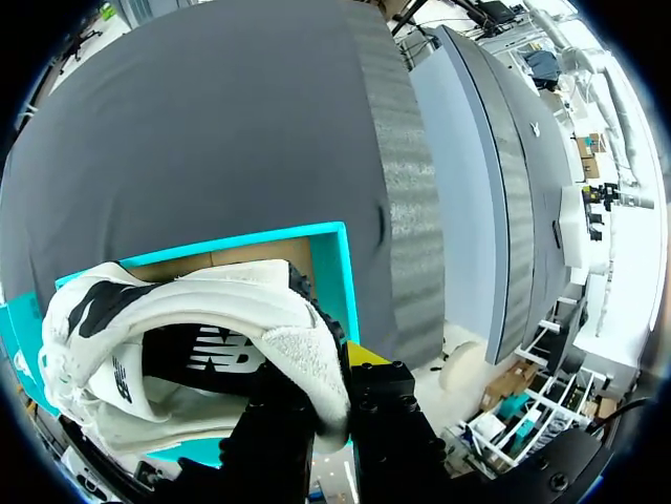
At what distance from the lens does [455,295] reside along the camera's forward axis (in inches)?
29.88

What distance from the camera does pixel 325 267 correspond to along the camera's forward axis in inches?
10.20

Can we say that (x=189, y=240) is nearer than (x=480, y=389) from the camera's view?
Yes

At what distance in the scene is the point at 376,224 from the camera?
35.5cm

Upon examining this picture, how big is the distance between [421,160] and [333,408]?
1.404 ft

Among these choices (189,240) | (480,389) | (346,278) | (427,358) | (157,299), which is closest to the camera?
(157,299)

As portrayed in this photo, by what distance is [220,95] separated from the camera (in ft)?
0.84

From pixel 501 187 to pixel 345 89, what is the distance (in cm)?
51.1

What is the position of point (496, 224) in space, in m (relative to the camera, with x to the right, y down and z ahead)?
(0.497, -0.101, 0.539)

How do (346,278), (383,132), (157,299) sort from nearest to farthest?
(157,299), (346,278), (383,132)

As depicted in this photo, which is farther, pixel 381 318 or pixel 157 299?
pixel 381 318

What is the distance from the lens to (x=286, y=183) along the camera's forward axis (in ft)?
1.01

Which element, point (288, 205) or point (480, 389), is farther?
point (480, 389)

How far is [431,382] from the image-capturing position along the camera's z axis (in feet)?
5.07

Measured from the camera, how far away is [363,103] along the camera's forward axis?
1.077 feet

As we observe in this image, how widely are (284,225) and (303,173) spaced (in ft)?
0.27

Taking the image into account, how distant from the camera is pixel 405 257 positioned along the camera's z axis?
1.254 feet

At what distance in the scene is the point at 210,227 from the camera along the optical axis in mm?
280

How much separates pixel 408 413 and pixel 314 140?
13.79 inches

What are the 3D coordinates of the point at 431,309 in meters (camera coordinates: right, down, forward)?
(0.201, 0.106, 0.416)

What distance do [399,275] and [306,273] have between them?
0.17 meters

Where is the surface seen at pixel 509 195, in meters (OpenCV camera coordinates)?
(0.523, -0.183, 0.489)

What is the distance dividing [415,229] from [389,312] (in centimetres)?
15.7
